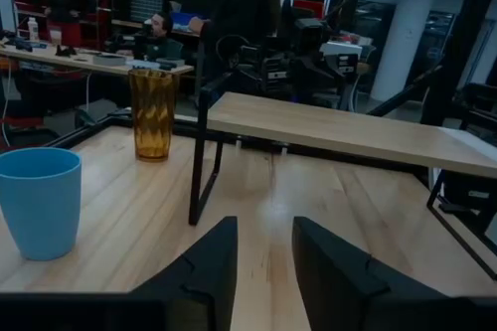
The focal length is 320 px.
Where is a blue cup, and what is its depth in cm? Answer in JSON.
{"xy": [38, 200], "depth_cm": 29.8}
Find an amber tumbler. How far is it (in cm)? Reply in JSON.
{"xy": [151, 112], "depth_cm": 56.8}
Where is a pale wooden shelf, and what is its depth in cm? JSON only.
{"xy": [348, 131], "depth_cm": 41.8}
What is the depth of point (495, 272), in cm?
42.9
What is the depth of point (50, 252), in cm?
33.5
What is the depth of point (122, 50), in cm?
227.5
